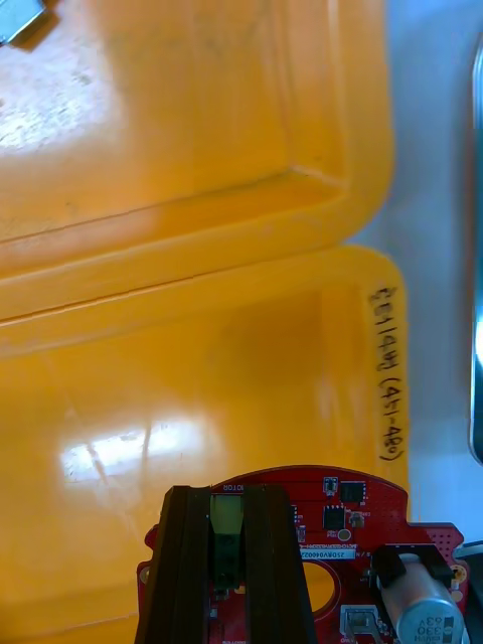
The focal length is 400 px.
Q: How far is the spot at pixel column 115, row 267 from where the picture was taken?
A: 13.6 centimetres.
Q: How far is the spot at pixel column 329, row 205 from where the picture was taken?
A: 13.1 centimetres.
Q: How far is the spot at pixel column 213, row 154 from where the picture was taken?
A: 18.4 centimetres.
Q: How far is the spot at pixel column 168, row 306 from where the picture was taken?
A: 14.4 centimetres.
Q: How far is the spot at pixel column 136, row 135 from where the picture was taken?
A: 17.9 centimetres.
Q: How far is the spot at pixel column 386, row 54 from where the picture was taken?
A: 11.5 centimetres.
